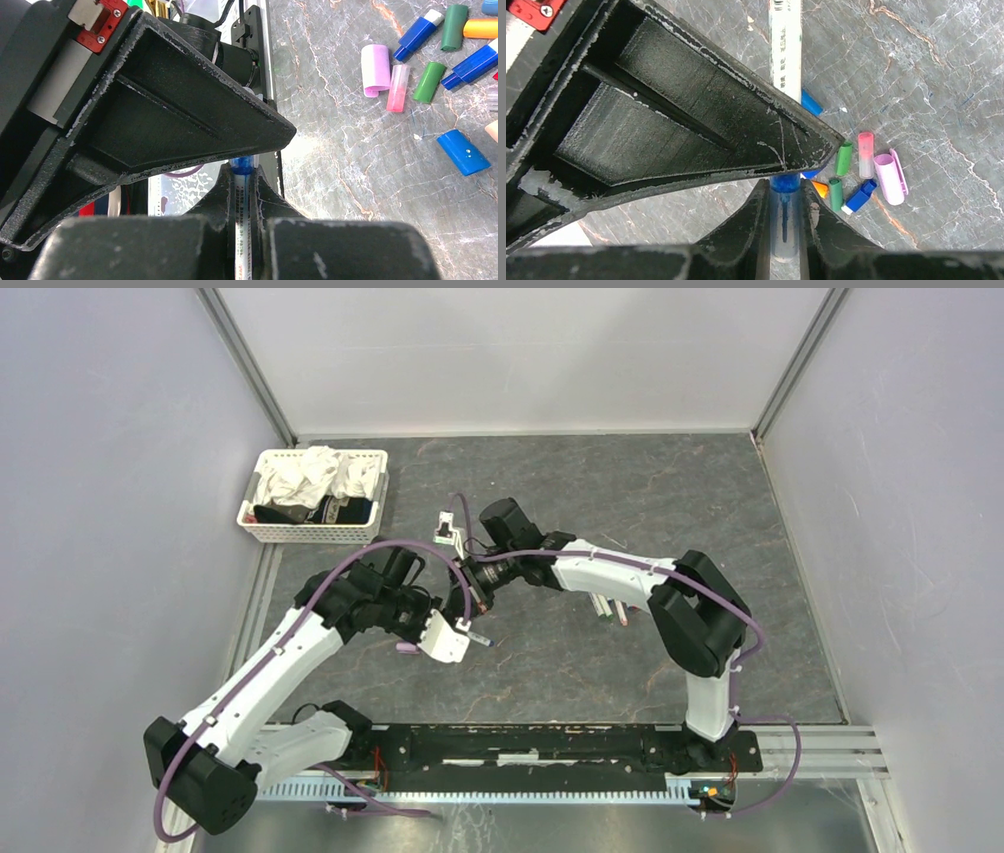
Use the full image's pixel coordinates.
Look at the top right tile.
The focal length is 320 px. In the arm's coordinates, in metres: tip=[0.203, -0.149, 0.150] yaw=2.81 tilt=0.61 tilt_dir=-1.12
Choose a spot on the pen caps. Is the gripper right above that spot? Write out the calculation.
Pen caps: pixel (866, 160)
Spot straight below the gripper: (863, 98)
Offset right in the picture ≈ 0.009 m
Offset up in the picture ≈ -0.051 m
Picture right, in the arm's axes = (cos(yaw), sin(yaw)) = (cos(2.81), sin(2.81)) = (-0.946, 0.326)
Picture up, in the arm's axes = (-sin(yaw), cos(yaw)) = (-0.326, -0.946)
Move = offset right × picture right + offset up × picture up = 0.009 × (-0.946, 0.326) + (-0.051) × (-0.326, -0.946) = (0.008, 0.051) m
Target = tip + move = (0.203, -0.149) + (0.008, 0.051) = (0.211, -0.098) m
Length of the move = √(0.008² + 0.051²) = 0.052 m
Lined up (within 0.02 m)? 0.052 ≥ 0.02, so no
